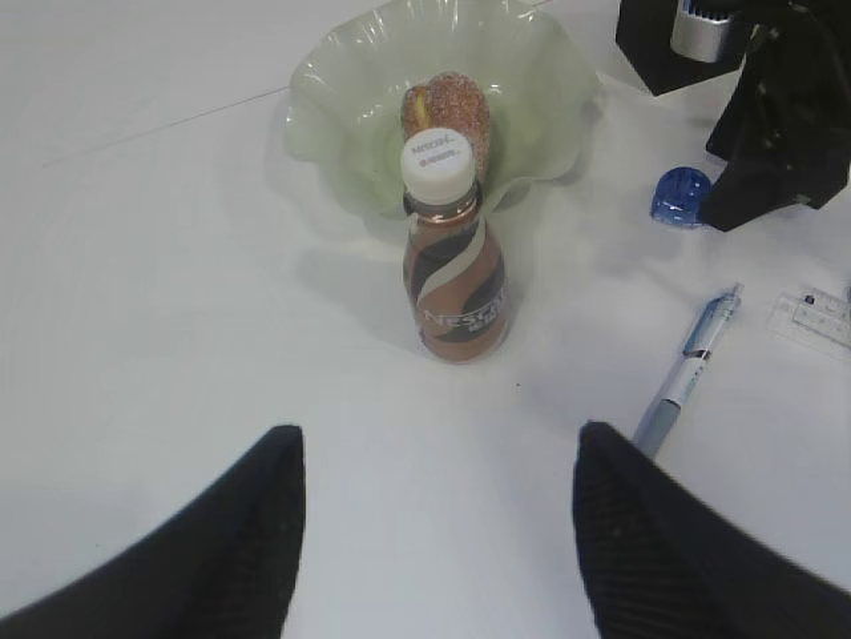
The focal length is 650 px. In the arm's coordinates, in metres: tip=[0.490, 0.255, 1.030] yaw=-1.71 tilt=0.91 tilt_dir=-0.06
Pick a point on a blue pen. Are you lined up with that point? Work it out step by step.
Blue pen: at (720, 312)
Spot straight below the gripper: (480, 614)
Offset right in the image ≈ 0.148 m
Offset up in the image ≈ 0.163 m
Image right, in the arm's axes = (cos(yaw), sin(yaw)) = (cos(-1.71), sin(-1.71)) = (-0.139, -0.990)
Image up, in the arm's axes = (-sin(yaw), cos(yaw)) = (0.990, -0.139)
Move = offset right × image right + offset up × image up = 0.148 × (-0.139, -0.990) + 0.163 × (0.990, -0.139) = (0.141, -0.169) m
Target = tip + move = (0.490, 0.255) + (0.141, -0.169) = (0.631, 0.086) m
Length of the move = √(0.141² + (-0.169)²) = 0.220 m
Lined up (within 0.02 m)? 0.220 ≥ 0.02, so no
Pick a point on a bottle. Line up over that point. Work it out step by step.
Bottle: at (454, 272)
Spot straight below the gripper: (480, 614)
Offset right in the image ≈ -0.006 m
Offset up in the image ≈ 0.143 m
Image right, in the arm's axes = (cos(yaw), sin(yaw)) = (cos(-1.71), sin(-1.71)) = (-0.139, -0.990)
Image up, in the arm's axes = (-sin(yaw), cos(yaw)) = (0.990, -0.139)
Move = offset right × image right + offset up × image up = -0.006 × (-0.139, -0.990) + 0.143 × (0.990, -0.139) = (0.142, -0.014) m
Target = tip + move = (0.490, 0.255) + (0.142, -0.014) = (0.632, 0.241) m
Length of the move = √(0.142² + (-0.014)²) = 0.143 m
Lined up before the move (within 0.02 m)? 0.143 ≥ 0.02, so no
